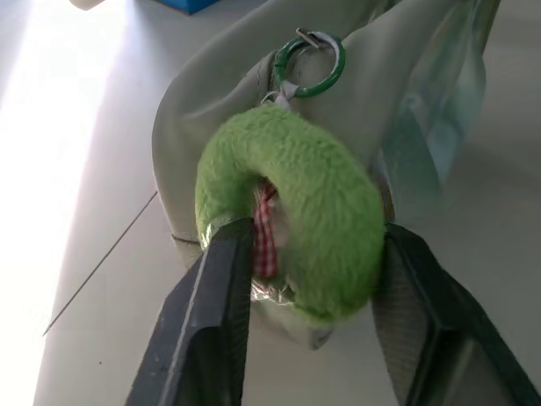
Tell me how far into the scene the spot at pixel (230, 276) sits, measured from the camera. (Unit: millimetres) The depth is 70 millimetres.
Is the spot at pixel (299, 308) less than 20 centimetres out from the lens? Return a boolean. True
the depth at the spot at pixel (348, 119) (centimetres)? I'd say 9.5 centimetres.
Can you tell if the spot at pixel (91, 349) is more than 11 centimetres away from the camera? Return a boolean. True
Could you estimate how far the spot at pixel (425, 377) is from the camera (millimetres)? Estimated at 66 millimetres.
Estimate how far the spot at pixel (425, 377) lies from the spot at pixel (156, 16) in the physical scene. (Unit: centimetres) roughly 54.2 centimetres
